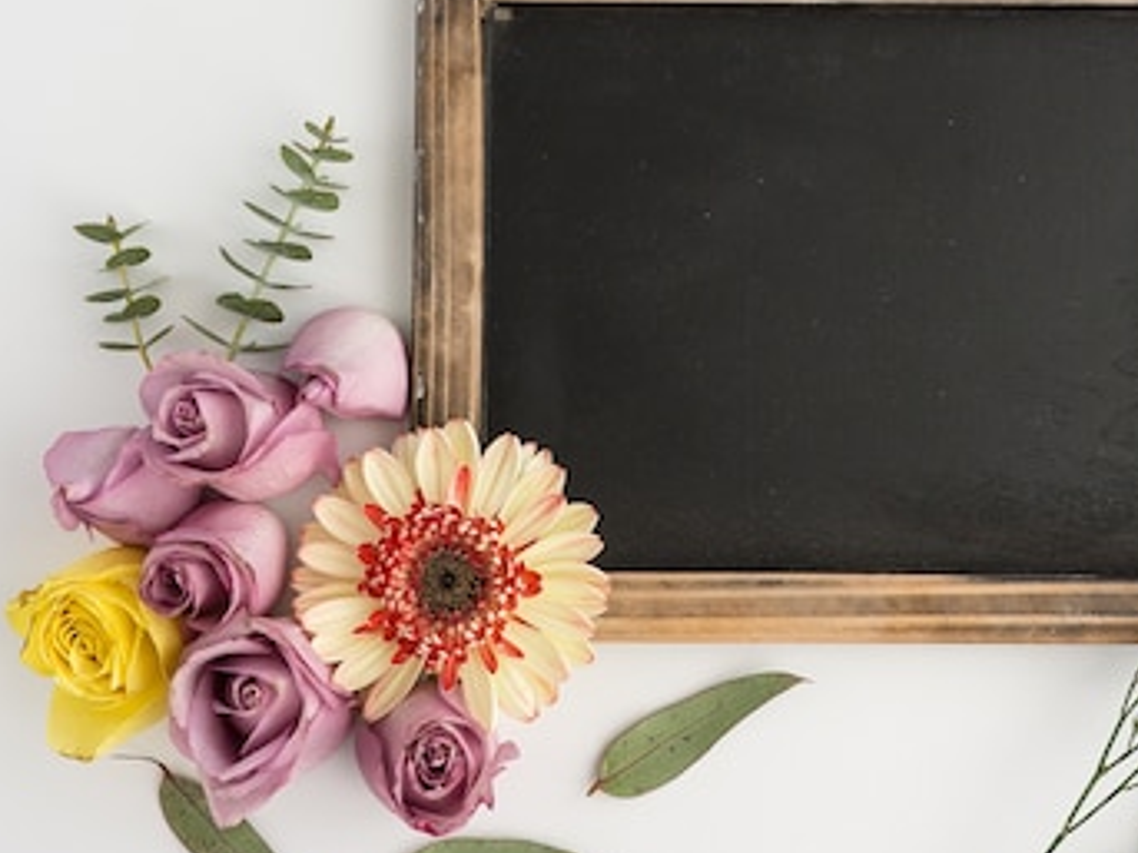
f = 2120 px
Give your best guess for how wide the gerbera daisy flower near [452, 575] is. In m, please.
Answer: 0.086m
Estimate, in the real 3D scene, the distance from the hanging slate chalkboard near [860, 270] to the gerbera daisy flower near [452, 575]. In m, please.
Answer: 0.146m
